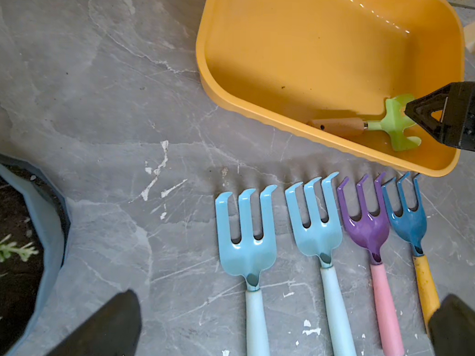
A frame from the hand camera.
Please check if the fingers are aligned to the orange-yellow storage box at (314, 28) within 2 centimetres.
no

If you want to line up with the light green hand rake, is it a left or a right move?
right

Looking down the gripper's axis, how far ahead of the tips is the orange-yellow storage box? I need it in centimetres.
roughly 37.9 centimetres

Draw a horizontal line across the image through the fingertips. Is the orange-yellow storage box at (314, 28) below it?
no

